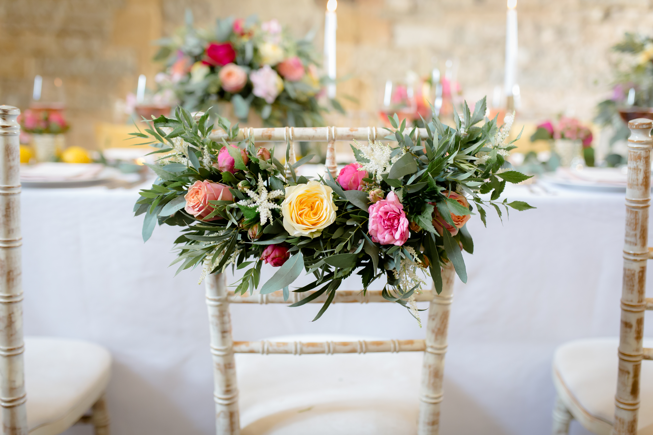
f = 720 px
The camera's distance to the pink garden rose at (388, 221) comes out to 107 cm.
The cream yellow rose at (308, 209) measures 9 cm across.
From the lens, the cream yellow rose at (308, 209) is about 109 cm away.
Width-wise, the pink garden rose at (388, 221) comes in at 6 cm.
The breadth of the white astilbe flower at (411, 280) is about 5 cm.
